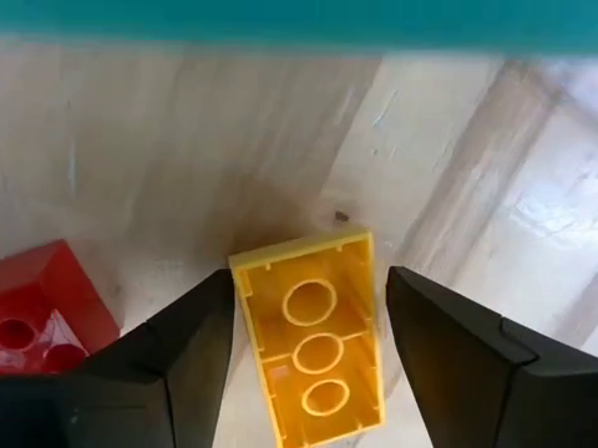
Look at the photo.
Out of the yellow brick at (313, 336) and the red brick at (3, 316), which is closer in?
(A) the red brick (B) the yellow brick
(A) the red brick
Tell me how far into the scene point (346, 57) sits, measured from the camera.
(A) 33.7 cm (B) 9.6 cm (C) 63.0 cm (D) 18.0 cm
(B) 9.6 cm
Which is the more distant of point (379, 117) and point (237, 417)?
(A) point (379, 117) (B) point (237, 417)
(B) point (237, 417)
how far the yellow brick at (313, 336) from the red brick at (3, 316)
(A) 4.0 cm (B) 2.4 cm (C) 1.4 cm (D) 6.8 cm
(D) 6.8 cm
